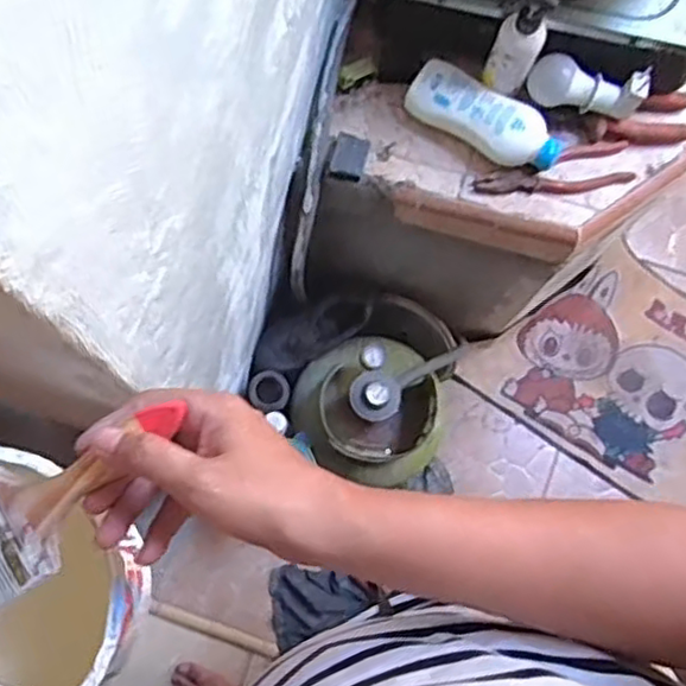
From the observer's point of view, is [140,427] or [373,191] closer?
[140,427]

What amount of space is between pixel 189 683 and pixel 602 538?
1.101 m

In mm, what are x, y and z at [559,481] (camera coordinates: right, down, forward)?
(389, 261, 1441)

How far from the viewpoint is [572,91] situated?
3.248 ft

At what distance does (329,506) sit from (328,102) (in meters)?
0.717

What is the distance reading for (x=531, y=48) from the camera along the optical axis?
92.3cm

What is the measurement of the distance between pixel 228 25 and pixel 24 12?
0.846ft

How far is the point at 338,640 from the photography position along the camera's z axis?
1.417 ft

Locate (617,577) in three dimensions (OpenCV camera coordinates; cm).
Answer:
(13.3, 11.7, 38.6)

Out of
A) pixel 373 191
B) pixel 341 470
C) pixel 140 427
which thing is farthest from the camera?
pixel 341 470

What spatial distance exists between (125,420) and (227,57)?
26.5 centimetres

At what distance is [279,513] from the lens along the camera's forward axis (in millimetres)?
366

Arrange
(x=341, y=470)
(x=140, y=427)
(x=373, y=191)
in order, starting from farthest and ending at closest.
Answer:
(x=341, y=470) > (x=373, y=191) > (x=140, y=427)

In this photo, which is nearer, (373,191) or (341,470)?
(373,191)

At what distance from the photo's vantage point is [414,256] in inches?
47.58

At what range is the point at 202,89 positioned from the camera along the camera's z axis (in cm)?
47.7

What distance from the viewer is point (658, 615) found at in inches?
14.97

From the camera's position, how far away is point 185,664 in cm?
128.5

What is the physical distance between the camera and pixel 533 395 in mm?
1481

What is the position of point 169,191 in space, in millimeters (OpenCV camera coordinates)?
(-112, -94, 478)

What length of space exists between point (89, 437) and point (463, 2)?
2.475 feet

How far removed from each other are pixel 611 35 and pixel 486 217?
24.5cm
